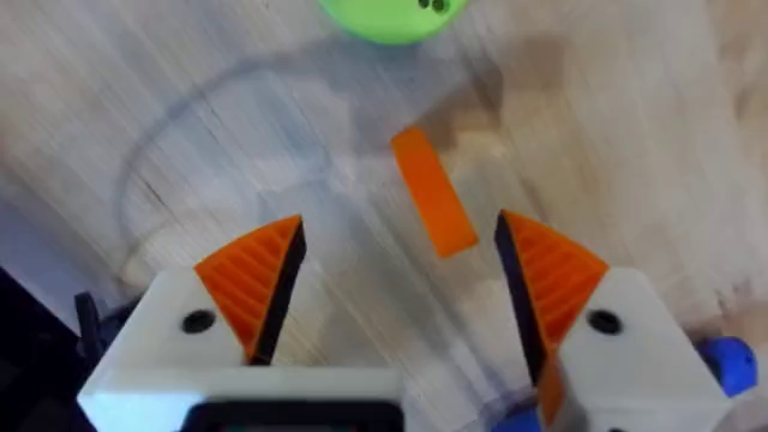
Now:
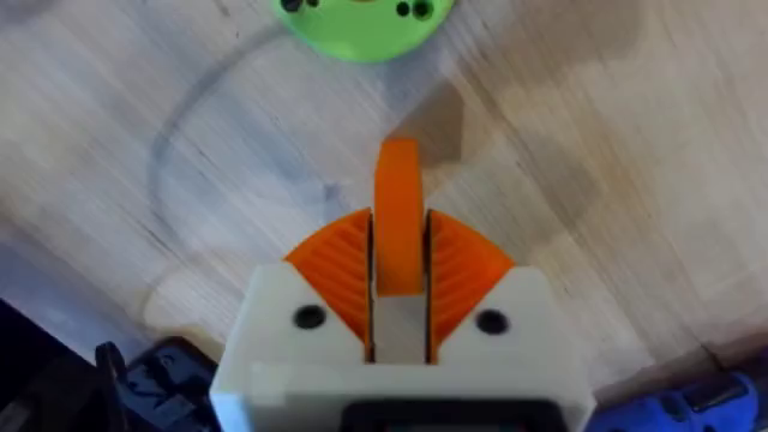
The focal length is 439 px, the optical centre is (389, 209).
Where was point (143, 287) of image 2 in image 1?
[130, 241]
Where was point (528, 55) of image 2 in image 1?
[523, 60]
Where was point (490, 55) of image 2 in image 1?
[490, 55]
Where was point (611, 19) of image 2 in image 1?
[593, 38]
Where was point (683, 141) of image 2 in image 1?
[642, 151]
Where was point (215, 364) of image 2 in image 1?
hidden
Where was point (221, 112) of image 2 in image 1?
[240, 75]
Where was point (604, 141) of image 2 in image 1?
[578, 144]
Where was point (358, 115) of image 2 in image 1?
[368, 94]
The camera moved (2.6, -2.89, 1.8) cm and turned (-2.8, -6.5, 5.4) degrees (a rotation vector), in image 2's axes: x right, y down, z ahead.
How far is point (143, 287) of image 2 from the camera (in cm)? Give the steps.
In image 1: (130, 241)
Lens distortion: small
With the camera's turn undone = (130, 241) rotated by (2.8, 6.5, -5.4) degrees = (197, 239)
Shift in x = 197 - 143 = 54 px
Pixels from centre = 197 - 389 = -192 px
Depth = (focal length * move right - pixels from centre * move ahead) / shift = (439 * 2.6 - (-192) * 1.8) / 54 = (1141.4 - (-345.6)) / 54 = 1487 / 54 = 27.5 cm
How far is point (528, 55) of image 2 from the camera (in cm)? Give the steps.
In image 1: (523, 60)
Lens distortion: small
With the camera's turn undone = (523, 60) rotated by (2.8, 6.5, -5.4) degrees = (566, 14)
Shift in y = 14 - 55 = -41 px
Pixels from centre = 14 - 209 = -195 px
Depth = (focal length * move down - pixels from centre * move ahead) / shift = (439 * (-2.89) - (-195) * 1.8) / (-41) = (-1268.71 - (-351)) / (-41) = -917.71 / (-41) = 22.4 cm
